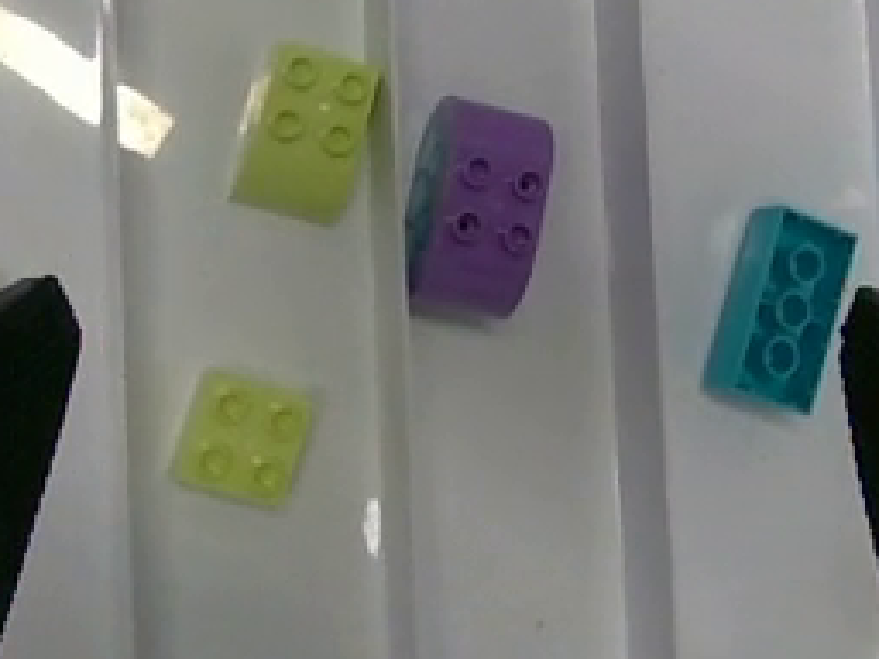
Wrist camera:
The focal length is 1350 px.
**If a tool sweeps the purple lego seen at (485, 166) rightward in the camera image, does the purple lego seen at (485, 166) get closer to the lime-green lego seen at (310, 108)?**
no

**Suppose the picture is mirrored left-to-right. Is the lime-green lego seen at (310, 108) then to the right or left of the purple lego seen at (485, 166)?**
right

